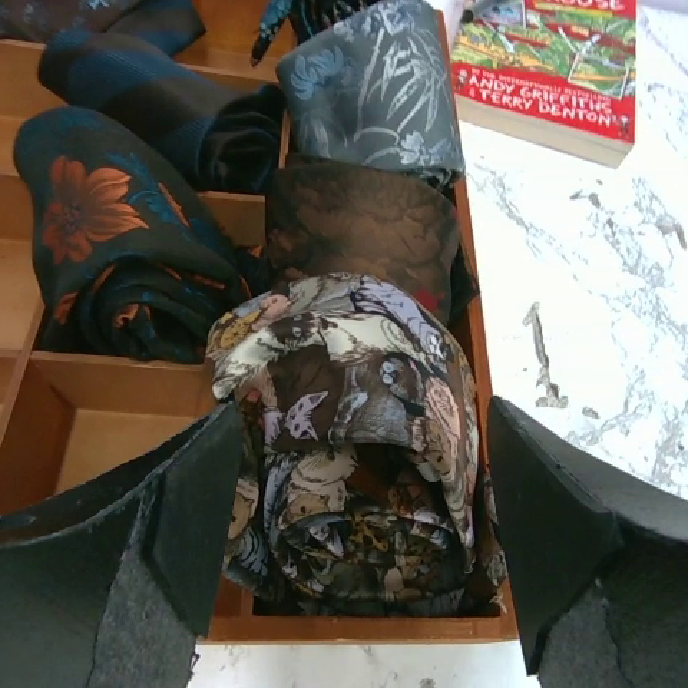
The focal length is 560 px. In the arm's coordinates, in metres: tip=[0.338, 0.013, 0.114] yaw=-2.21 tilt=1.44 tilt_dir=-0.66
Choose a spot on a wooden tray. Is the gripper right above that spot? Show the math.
Wooden tray: pixel (10, 423)
Where the gripper would land: (364, 416)
Gap right in the picture ≈ -0.112 m
Gap up in the picture ≈ 0.014 m
Picture right, in the arm's axes = (cos(yaw), sin(yaw)) = (cos(-2.21), sin(-2.21)) = (-0.597, -0.803)
Picture up, in the arm's axes = (-sin(yaw), cos(yaw)) = (0.803, -0.597)
Move = gap right × picture right + gap up × picture up = -0.112 × (-0.597, -0.803) + 0.014 × (0.803, -0.597) = (0.078, 0.082) m
Goal = tip + move = (0.338, 0.013) + (0.078, 0.082) = (0.416, 0.095) m
Length of the move = √(0.078² + 0.082²) = 0.113 m
Lined up (within 0.02 m)? 0.113 ≥ 0.02, so no
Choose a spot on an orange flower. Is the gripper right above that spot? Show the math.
Orange flower: pixel (86, 214)
Where the gripper would land: (364, 416)
Gap right in the picture ≈ -0.086 m
Gap up in the picture ≈ 0.062 m
Picture right, in the arm's axes = (cos(yaw), sin(yaw)) = (cos(-2.21), sin(-2.21)) = (-0.597, -0.803)
Picture up, in the arm's axes = (-sin(yaw), cos(yaw)) = (0.803, -0.597)
Move = gap right × picture right + gap up × picture up = -0.086 × (-0.597, -0.803) + 0.062 × (0.803, -0.597) = (0.101, 0.032) m
Goal = tip + move = (0.338, 0.013) + (0.101, 0.032) = (0.439, 0.045) m
Length of the move = √(0.101² + 0.032²) = 0.106 m
Lined up (within 0.02 m)? 0.106 ≥ 0.02, so no
